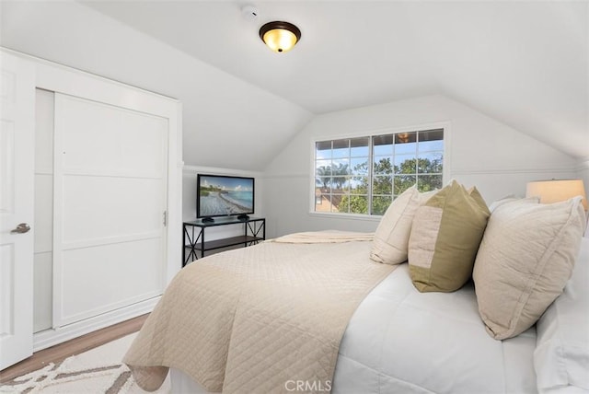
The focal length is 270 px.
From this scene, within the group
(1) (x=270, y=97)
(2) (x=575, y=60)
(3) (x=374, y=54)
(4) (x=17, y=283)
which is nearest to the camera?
(2) (x=575, y=60)

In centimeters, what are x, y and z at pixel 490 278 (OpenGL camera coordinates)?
(62, -26, -85)

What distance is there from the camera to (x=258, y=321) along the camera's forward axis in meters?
1.04

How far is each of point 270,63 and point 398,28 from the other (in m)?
1.24

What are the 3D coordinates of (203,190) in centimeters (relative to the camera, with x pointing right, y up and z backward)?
(-129, 10, -387)

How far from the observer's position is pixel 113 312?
8.05 ft

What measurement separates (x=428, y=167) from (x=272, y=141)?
2338mm

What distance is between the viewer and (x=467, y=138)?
126 inches

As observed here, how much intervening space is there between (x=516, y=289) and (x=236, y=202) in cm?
389

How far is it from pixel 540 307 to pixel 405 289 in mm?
428

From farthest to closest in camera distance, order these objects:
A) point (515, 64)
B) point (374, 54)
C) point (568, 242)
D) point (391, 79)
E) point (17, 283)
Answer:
point (391, 79), point (374, 54), point (17, 283), point (515, 64), point (568, 242)

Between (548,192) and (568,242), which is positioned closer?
(568,242)

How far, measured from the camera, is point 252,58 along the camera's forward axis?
2600 mm

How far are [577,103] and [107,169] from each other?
11.0ft

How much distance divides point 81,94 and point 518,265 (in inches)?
116

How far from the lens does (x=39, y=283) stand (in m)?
2.06

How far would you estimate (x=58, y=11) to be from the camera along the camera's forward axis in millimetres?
1843

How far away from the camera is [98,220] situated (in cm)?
238

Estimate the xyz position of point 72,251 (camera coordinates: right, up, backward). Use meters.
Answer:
(-1.82, -0.45, -2.22)

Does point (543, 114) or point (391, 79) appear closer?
point (543, 114)

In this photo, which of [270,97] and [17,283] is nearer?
[17,283]

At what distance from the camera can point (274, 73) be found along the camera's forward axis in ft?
9.57

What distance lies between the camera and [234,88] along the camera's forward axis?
3.16m
